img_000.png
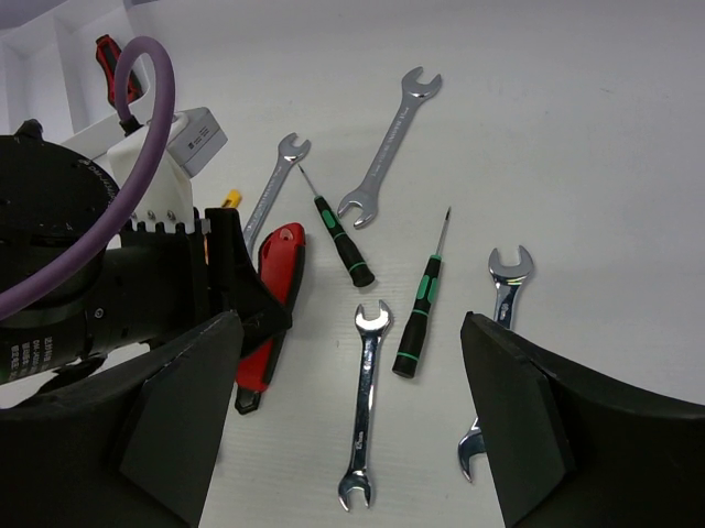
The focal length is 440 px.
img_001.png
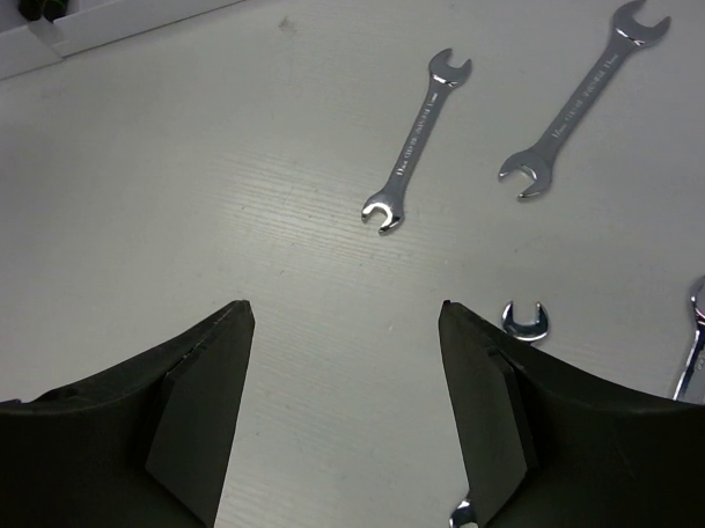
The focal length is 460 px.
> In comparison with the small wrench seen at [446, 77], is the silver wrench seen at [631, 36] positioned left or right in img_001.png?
Right
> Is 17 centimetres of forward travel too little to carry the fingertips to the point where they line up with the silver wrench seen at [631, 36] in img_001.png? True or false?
True
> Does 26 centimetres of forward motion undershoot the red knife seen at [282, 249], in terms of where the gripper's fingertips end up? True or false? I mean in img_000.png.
False
